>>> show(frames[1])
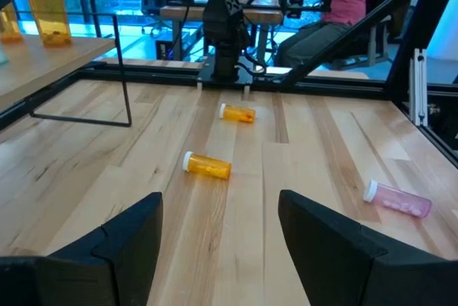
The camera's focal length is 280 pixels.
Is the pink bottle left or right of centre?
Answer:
right
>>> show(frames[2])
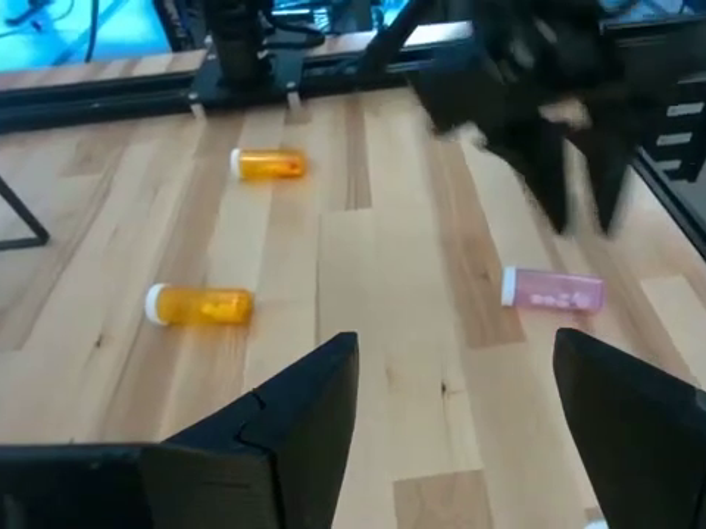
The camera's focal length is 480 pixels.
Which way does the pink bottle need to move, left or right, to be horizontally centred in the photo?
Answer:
left
